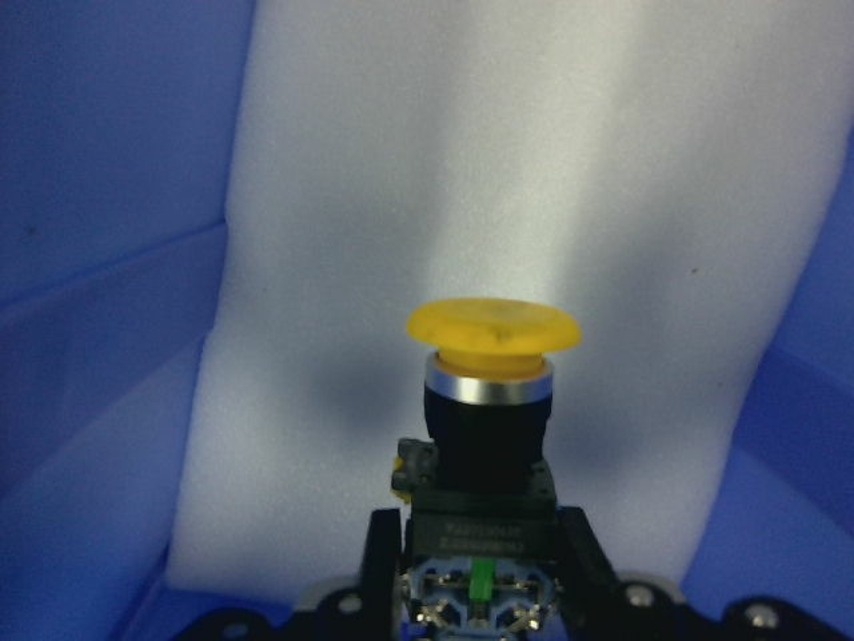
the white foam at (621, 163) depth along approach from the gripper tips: 3 cm
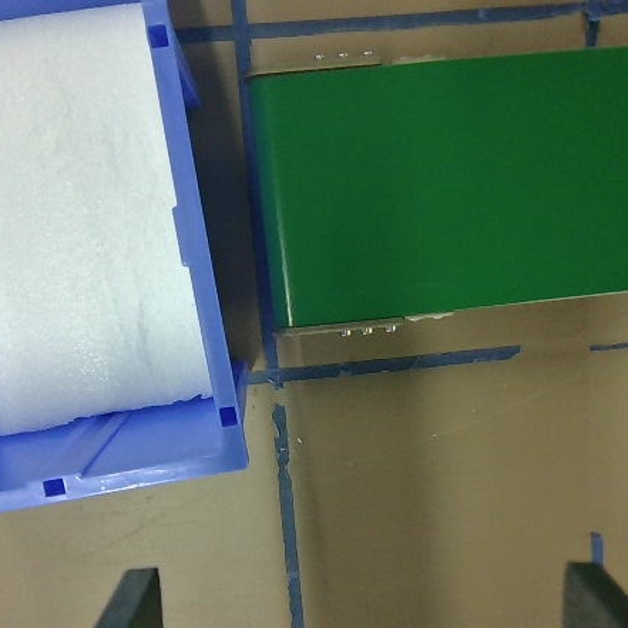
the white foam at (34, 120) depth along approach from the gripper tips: 28 cm
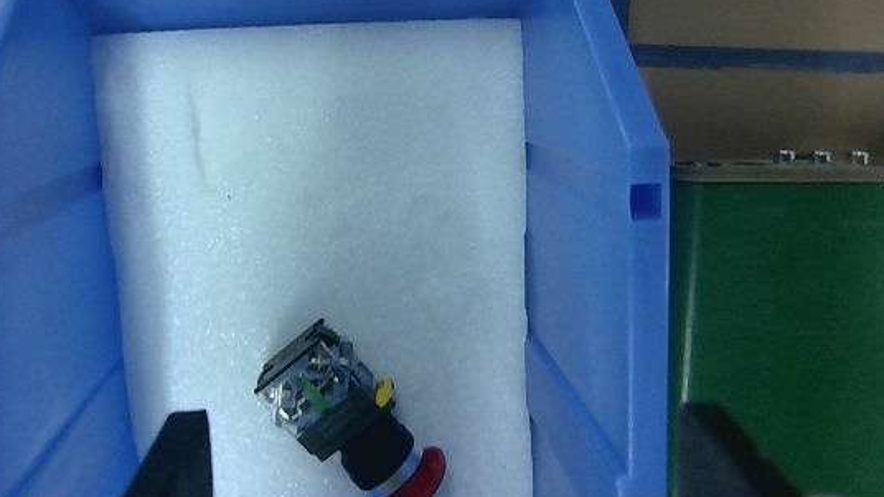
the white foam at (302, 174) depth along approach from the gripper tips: 15 cm
